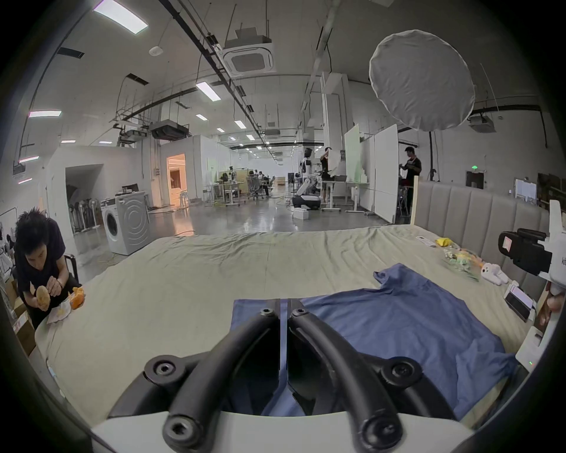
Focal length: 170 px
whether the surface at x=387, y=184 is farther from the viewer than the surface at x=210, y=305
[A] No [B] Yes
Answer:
[B]
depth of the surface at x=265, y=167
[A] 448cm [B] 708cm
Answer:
[B]
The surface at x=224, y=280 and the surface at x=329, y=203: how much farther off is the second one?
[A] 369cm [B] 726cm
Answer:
[A]
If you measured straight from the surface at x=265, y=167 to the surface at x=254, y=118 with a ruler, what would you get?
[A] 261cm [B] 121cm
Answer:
[A]
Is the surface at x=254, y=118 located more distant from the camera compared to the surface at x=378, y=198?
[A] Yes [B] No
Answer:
[A]
